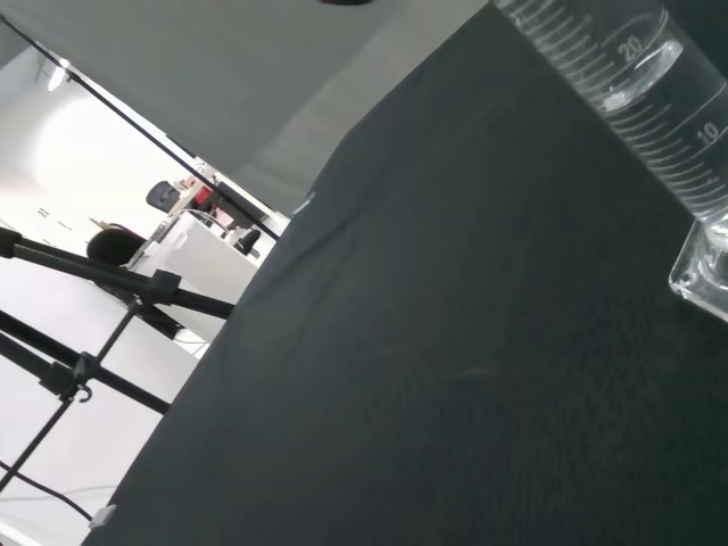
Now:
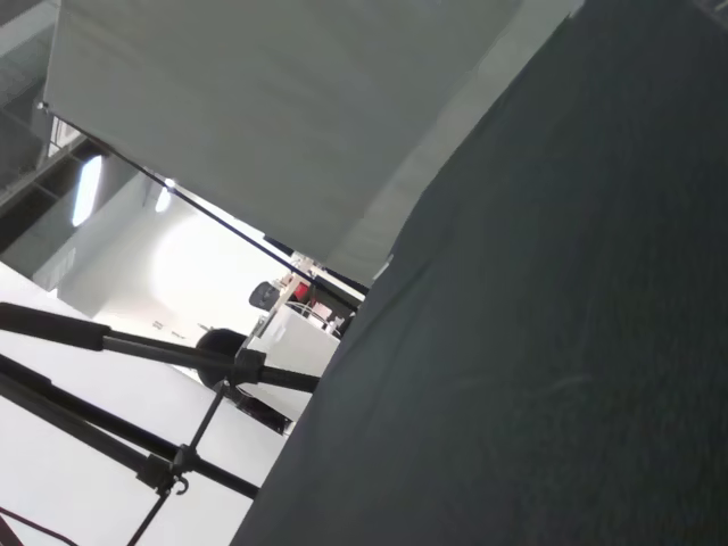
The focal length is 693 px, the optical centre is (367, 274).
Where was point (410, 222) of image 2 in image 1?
[332, 164]
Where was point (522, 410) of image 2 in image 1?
[434, 391]
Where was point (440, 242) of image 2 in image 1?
[364, 200]
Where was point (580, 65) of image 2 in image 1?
[512, 58]
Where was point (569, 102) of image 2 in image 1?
[498, 96]
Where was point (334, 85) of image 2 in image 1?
out of view
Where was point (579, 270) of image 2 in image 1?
[492, 276]
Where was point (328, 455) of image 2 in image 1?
[244, 389]
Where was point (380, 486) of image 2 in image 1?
[300, 430]
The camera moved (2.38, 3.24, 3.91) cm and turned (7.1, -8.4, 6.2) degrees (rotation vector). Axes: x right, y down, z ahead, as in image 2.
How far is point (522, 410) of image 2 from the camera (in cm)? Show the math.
Same point in image 1: (434, 391)
Lens distortion: small
With the camera's turn undone = (434, 391) rotated by (-7.1, 8.4, -6.2) degrees = (560, 472)
Parallax in y = 472 − 410 = 62 px
Pixels from centre = 472 − 274 = 198 px
Depth = (focal length × move down − pixels from centre × move ahead) ÷ parallax = (693 × 3.24 − 198 × 3.91) ÷ 62 = (2245.32 − 774.18) ÷ 62 = 1471.14 ÷ 62 = 23.7 cm
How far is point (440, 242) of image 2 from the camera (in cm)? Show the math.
Same point in image 1: (364, 200)
Lens distortion: small
With the camera's turn undone = (364, 200) rotated by (-7.1, 8.4, -6.2) degrees = (463, 281)
Parallax in y = 281 − 242 = 39 px
Pixels from centre = 281 − 274 = 7 px
Depth = (focal length × move down − pixels from centre × move ahead) ÷ parallax = (693 × 3.24 − 7 × 3.91) ÷ 39 = (2245.32 − 27.37) ÷ 39 = 2217.95 ÷ 39 = 56.9 cm
